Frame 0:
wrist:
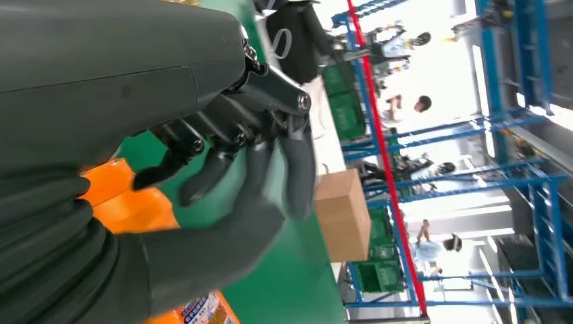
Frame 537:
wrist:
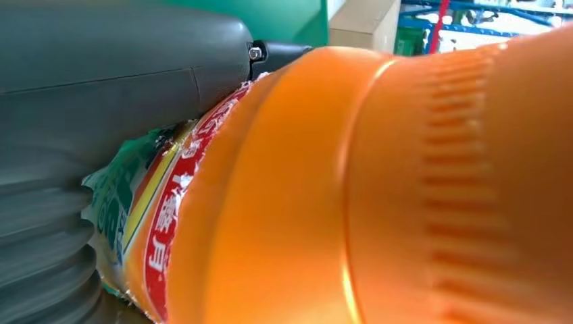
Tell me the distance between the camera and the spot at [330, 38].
Maybe 67.9 centimeters.
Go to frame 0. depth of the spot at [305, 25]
Somewhere near 75.5 centimeters.
